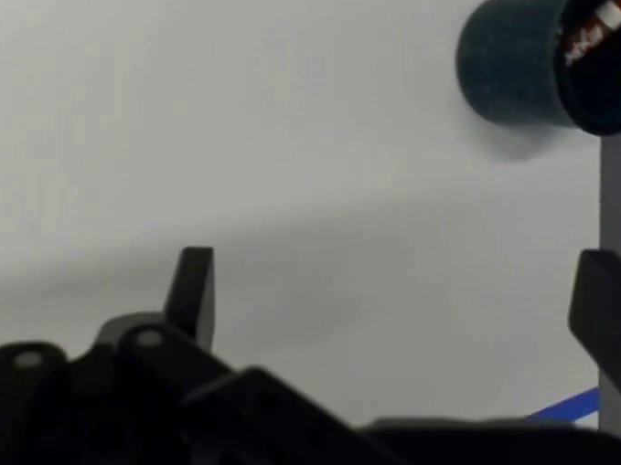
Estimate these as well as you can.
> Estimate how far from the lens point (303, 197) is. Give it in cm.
43.4
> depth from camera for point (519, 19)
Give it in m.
0.421
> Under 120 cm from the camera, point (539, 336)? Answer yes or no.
yes
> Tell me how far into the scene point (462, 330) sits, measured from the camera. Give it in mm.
522
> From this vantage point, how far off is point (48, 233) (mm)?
361
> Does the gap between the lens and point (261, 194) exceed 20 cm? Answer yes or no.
yes
